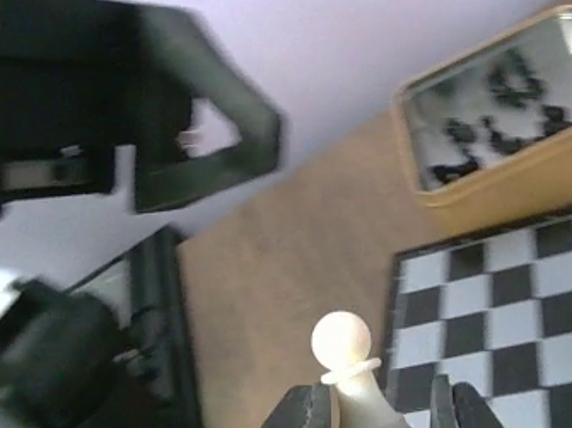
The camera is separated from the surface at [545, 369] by 35.8 cm.
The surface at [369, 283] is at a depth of 51.7 cm.
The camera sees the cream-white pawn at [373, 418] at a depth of 8.6 cm.
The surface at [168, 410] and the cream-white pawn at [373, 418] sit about 46.0 cm from each other.
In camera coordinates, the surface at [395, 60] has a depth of 75.9 cm.
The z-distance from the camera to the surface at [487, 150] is 54.9 cm.
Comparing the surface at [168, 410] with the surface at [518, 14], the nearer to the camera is the surface at [168, 410].
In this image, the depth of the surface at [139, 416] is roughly 49.0 cm.
